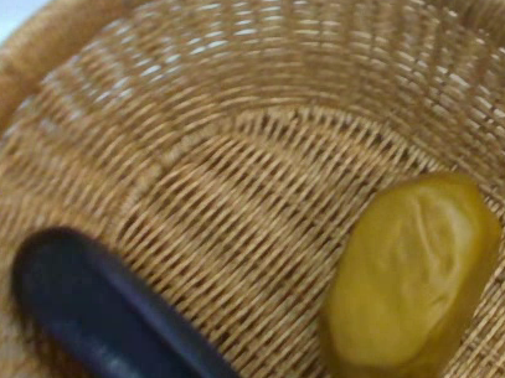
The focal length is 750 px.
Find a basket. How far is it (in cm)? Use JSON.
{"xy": [272, 74], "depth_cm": 34.3}
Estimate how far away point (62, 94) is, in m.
0.314
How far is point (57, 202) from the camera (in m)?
0.329
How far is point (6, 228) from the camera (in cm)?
31.1
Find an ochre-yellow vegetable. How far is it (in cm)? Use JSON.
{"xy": [413, 288], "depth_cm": 26.4}
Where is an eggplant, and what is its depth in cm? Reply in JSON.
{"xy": [125, 336], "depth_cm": 28.8}
